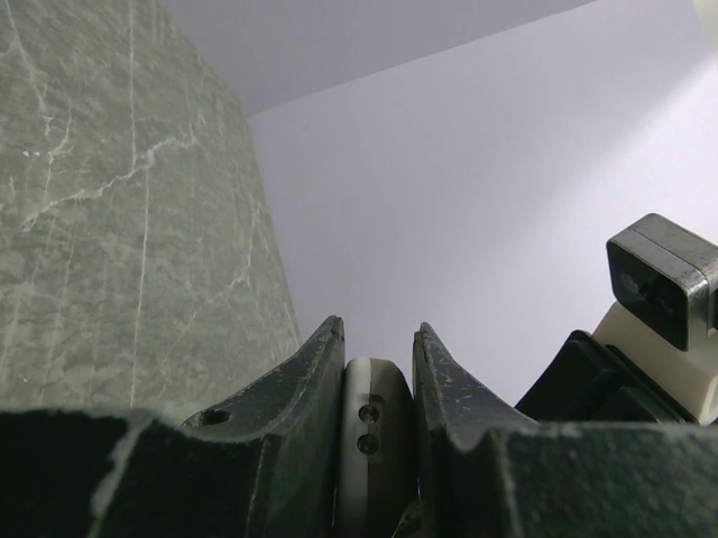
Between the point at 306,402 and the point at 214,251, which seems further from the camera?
the point at 214,251

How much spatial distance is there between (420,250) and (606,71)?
1.582 ft

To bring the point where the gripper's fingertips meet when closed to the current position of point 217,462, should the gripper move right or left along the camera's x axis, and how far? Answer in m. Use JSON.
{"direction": "left", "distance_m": 0.020}

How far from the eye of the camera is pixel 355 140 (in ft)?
3.03

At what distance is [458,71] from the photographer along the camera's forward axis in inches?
35.92

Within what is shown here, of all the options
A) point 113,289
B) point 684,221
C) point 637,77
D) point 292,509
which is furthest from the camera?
point 637,77

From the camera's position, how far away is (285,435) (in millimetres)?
63

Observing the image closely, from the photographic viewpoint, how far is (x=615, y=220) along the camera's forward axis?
2.639 feet

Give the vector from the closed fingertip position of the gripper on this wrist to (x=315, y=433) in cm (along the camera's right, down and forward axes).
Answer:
(-1.5, 1.2, -5.9)

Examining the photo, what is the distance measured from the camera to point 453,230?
855 mm

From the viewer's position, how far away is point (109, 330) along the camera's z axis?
14.69 inches

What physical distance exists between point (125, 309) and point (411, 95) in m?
0.70

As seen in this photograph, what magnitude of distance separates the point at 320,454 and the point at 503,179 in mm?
828

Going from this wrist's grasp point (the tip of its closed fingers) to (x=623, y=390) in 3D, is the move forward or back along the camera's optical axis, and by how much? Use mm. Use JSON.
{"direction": "forward", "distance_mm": 26}

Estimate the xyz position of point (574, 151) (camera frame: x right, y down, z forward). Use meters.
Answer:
(0.389, -0.211, 0.840)

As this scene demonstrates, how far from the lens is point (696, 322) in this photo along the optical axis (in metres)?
0.17

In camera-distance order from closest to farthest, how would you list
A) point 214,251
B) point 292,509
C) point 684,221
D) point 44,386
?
1. point 292,509
2. point 44,386
3. point 214,251
4. point 684,221

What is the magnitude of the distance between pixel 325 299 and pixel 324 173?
0.24 m

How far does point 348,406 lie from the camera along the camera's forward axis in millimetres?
113

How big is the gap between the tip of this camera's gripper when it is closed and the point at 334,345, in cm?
3.0

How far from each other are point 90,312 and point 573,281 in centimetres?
71.0

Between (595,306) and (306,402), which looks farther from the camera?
(595,306)

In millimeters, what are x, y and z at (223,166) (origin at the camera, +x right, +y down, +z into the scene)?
(-196, -150, 728)

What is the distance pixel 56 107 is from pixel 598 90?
33.03 inches

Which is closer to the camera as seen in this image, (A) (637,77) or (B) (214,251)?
(B) (214,251)

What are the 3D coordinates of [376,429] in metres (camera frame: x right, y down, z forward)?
(0.004, 0.036, 0.108)

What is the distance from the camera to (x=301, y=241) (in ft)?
2.96
